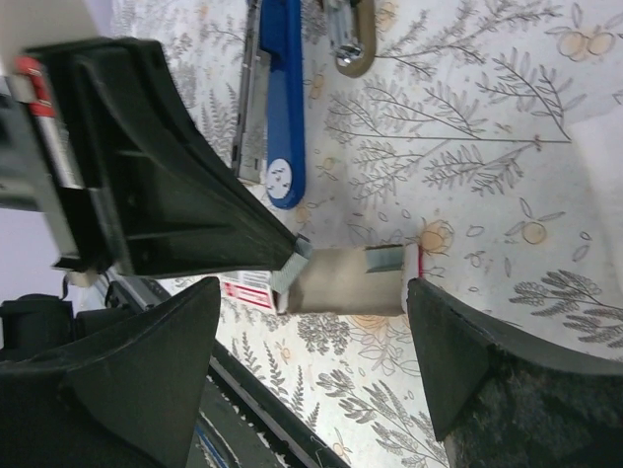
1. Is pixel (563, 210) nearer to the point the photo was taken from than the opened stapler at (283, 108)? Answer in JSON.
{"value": true}
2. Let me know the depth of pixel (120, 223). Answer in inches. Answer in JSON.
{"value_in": 6.7}
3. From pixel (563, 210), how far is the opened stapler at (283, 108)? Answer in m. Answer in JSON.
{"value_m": 0.188}
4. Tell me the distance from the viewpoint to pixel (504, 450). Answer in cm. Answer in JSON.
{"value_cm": 7.3}
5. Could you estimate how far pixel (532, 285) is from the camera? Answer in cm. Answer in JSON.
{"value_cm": 16.2}
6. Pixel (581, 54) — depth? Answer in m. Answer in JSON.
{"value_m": 0.151}
